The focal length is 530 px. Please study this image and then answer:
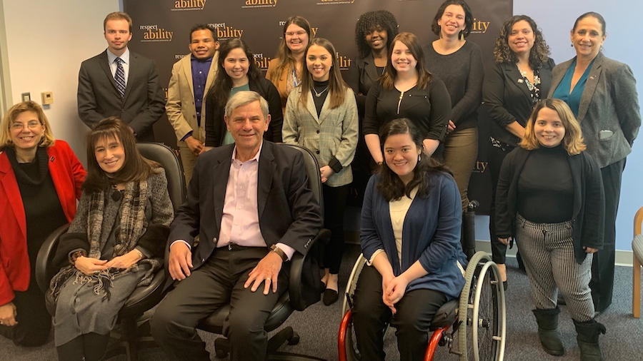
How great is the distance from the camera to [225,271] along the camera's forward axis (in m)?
2.24

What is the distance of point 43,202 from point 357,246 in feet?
7.50

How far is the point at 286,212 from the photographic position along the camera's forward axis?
229cm

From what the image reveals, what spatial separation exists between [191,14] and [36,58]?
1.21 meters

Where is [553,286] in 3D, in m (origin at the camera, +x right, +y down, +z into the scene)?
(1.12, 0.51, 2.56)

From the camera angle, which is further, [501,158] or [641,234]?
[501,158]

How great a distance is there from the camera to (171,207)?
8.13 feet

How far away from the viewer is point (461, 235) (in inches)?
122

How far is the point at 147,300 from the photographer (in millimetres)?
2221

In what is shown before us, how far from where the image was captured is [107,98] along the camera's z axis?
3.44 meters

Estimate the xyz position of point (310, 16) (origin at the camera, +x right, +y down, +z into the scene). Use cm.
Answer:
(-8, -121, 391)

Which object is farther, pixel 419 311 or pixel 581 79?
pixel 581 79

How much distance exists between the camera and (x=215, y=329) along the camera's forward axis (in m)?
2.08

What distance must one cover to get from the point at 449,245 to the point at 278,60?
1.78 metres

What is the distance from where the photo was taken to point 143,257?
235 centimetres

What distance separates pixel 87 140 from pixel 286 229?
39.1 inches

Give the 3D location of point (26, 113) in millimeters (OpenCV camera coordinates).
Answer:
(-1422, -322, 2561)

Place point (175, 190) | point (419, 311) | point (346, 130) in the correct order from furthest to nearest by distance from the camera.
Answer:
point (346, 130), point (175, 190), point (419, 311)

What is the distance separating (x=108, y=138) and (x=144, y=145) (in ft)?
0.78

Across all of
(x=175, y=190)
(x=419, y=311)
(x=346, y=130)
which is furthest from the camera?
(x=346, y=130)

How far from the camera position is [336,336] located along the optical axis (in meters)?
2.78

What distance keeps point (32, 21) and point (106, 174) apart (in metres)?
1.64

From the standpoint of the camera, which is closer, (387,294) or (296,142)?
(387,294)
